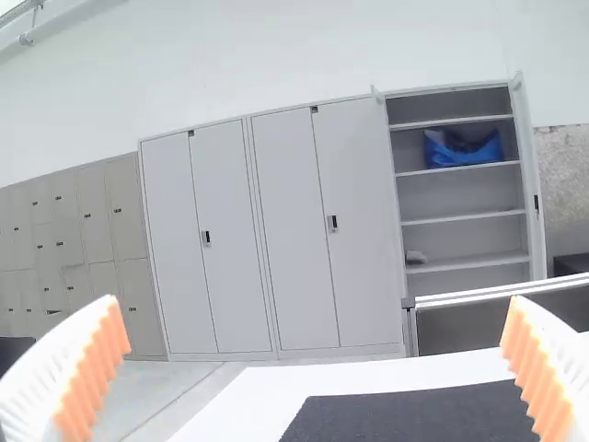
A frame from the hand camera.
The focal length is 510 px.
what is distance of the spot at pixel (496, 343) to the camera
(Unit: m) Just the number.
1.45

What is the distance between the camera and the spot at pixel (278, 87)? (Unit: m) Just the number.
3.97

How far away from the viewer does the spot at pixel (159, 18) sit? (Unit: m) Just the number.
4.12

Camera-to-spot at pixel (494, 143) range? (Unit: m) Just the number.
3.59

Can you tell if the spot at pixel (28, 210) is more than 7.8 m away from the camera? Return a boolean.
False

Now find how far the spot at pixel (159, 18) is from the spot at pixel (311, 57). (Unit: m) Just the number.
1.55

